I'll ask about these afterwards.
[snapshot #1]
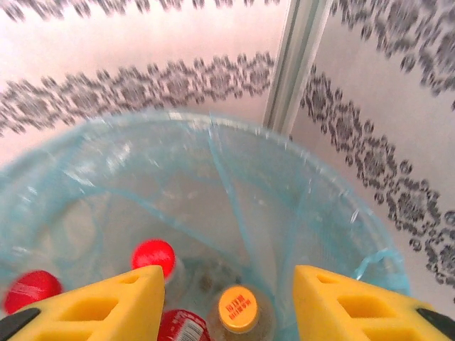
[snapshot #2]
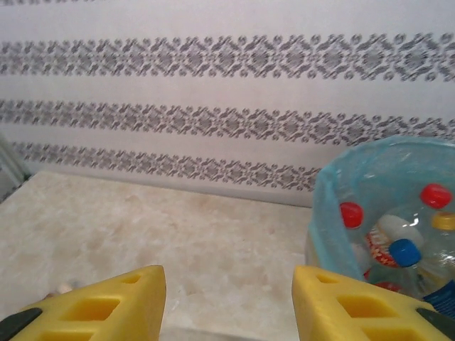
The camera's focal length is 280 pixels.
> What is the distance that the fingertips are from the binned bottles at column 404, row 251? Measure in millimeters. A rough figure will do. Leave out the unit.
330
